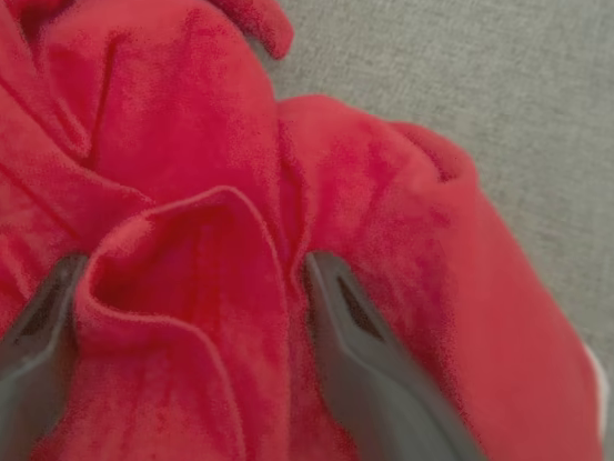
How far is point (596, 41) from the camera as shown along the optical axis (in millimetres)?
170

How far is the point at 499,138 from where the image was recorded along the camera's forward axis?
0.485 ft

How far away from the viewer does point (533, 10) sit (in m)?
0.175

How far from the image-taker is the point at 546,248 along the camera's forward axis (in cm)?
13.3

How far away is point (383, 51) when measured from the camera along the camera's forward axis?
161mm

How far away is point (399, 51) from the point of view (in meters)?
0.161

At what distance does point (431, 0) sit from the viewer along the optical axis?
17.4 cm

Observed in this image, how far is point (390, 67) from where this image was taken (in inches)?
6.22

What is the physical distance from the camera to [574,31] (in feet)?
0.562
